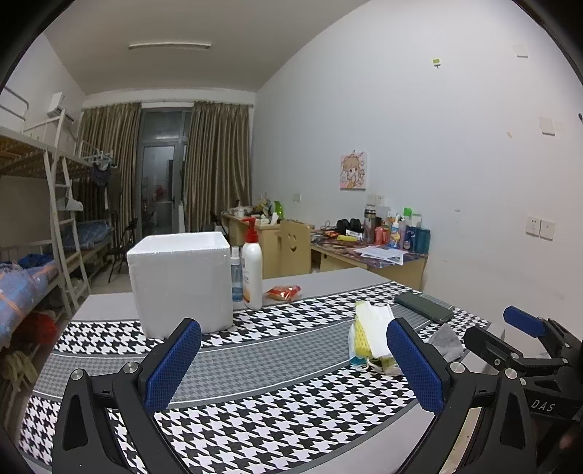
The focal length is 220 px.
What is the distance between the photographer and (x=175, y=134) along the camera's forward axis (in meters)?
3.165

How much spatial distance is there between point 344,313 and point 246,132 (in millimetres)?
4032

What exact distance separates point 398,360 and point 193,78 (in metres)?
4.307

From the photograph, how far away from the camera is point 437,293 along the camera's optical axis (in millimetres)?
1142

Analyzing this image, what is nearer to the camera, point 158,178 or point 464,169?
point 464,169

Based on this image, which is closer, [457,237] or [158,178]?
[457,237]

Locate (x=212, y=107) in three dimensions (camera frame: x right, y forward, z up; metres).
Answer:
(-1.422, 3.182, 2.594)

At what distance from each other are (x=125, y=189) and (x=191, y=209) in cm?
126.6

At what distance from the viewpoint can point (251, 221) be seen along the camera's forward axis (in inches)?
18.29

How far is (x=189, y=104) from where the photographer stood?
3010mm

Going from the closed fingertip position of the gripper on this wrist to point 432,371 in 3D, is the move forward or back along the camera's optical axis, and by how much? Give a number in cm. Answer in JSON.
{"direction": "back", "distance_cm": 6.7}

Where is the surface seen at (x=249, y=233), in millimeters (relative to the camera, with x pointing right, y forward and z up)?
(-93, 468, 43)

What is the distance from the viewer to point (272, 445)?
6.84 inches

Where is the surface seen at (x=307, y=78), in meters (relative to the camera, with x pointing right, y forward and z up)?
(0.173, 2.079, 2.096)

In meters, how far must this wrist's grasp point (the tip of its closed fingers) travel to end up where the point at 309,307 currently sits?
0.395

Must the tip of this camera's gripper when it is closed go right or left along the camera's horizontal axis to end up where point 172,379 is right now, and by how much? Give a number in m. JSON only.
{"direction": "left", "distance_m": 0.049}

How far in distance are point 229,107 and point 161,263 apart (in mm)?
4149

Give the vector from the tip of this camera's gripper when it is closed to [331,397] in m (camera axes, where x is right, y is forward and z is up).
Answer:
(0.050, 0.119, -0.154)

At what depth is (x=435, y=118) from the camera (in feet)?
3.242

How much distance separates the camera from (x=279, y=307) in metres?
0.501

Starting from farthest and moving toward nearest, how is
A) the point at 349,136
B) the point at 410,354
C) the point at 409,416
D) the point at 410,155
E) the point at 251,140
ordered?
the point at 251,140
the point at 349,136
the point at 410,155
the point at 409,416
the point at 410,354

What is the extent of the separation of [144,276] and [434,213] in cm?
138.7

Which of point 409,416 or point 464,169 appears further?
point 464,169

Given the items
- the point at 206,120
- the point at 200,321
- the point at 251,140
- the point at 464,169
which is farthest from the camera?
the point at 251,140

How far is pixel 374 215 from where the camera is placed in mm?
1364

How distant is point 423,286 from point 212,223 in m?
3.015

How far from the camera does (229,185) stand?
146.53 inches
